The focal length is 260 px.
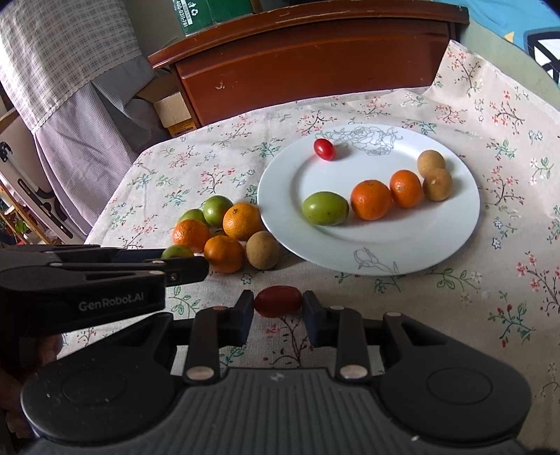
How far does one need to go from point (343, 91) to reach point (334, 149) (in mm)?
172

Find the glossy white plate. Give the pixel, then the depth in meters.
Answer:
[455,238], 0.157 meters

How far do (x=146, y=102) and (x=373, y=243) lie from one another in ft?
1.954

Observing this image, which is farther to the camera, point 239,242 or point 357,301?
point 239,242

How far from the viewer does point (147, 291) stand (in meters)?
0.100

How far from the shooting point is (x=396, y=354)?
0.065 meters

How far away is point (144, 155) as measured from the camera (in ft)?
1.377

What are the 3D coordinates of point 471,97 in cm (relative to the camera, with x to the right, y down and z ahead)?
(28.0, -19.8, 25.4)

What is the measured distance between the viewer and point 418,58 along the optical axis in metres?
0.283

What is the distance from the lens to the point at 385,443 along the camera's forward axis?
1.32 inches

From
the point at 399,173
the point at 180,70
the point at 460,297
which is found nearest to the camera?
the point at 460,297

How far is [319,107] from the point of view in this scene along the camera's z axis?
0.345m

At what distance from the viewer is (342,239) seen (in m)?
0.189

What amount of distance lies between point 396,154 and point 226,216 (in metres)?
0.188

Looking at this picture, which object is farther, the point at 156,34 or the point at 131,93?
the point at 156,34

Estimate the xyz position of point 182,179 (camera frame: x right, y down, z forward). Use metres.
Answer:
(-0.128, -0.076, 0.334)

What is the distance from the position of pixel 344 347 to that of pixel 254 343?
0.354ft

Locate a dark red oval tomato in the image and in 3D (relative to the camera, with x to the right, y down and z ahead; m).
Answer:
(278,301), at (0.001, 0.037, 0.141)

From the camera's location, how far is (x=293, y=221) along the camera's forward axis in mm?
208
